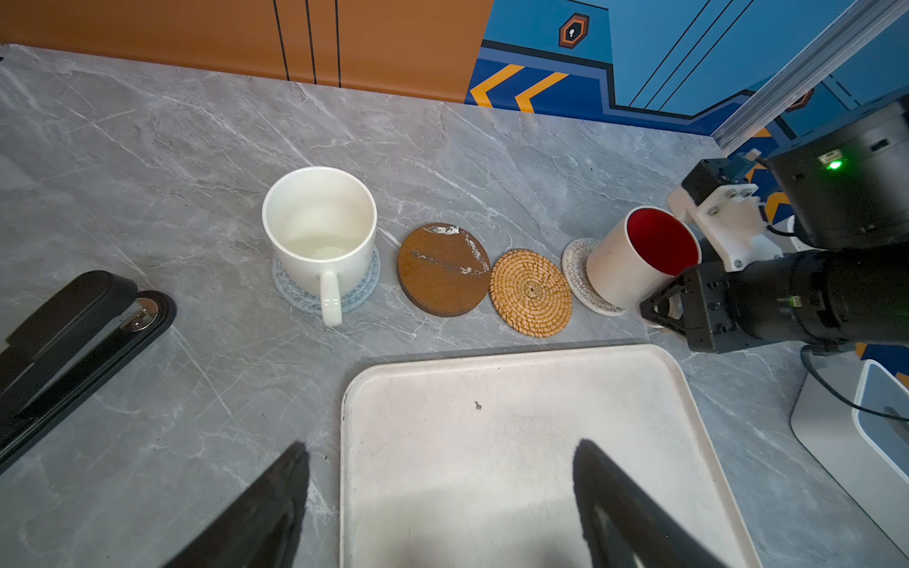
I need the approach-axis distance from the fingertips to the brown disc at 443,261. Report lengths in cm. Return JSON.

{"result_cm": 27.3}

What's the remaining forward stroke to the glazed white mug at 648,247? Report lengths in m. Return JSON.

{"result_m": 0.303}

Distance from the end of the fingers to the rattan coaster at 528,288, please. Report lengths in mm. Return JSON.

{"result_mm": 310}

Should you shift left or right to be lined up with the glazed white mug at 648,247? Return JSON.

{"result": "right"}

